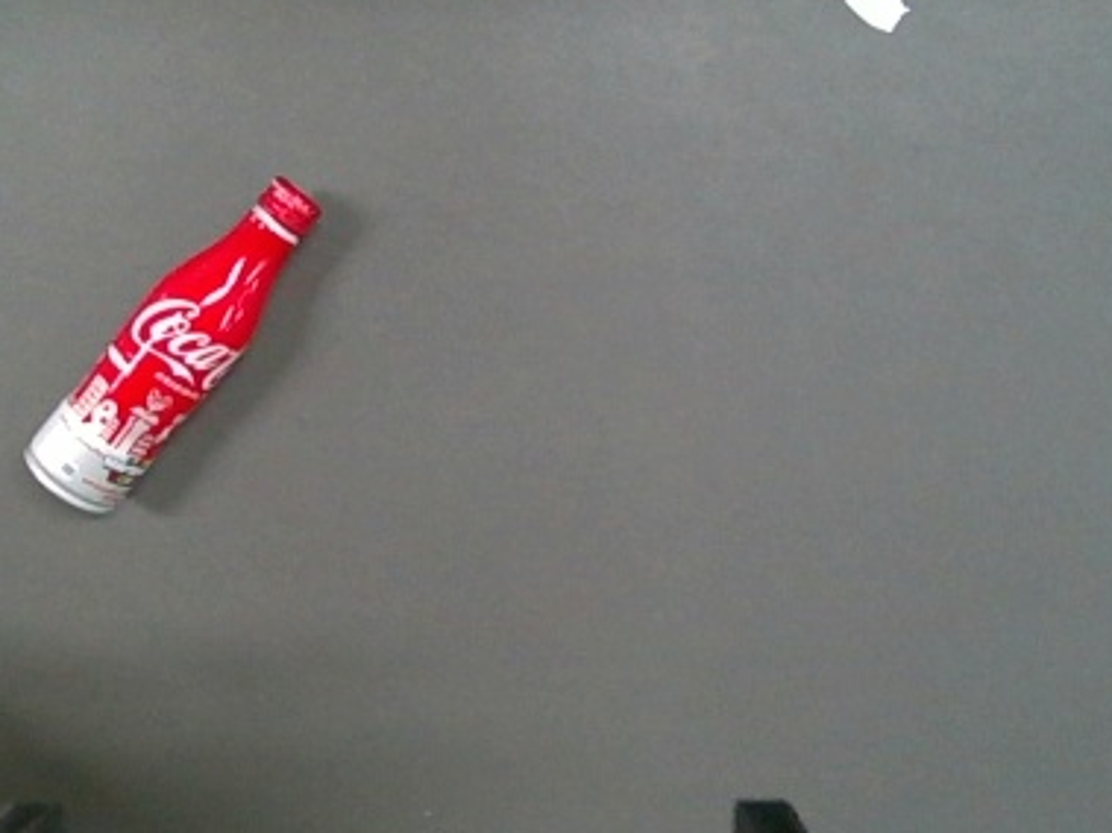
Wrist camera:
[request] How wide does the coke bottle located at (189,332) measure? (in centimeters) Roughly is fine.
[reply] Approximately 5 centimeters
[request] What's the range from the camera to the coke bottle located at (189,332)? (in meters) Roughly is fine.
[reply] Approximately 0.53 meters
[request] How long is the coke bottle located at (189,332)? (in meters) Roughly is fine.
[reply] Approximately 0.19 meters
